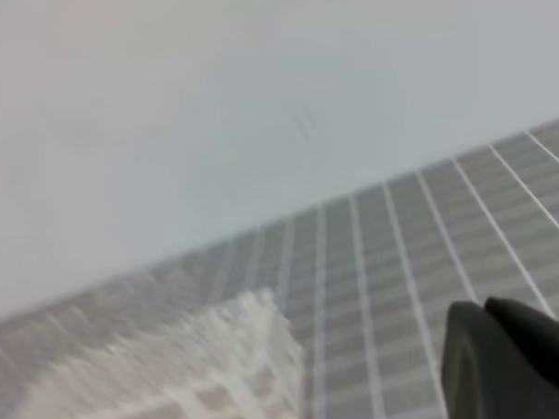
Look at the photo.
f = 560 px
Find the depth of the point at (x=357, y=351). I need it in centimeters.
47.1 cm
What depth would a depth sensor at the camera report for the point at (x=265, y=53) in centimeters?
73.1 cm
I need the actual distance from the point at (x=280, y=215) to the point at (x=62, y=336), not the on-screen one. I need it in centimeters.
34.9 cm
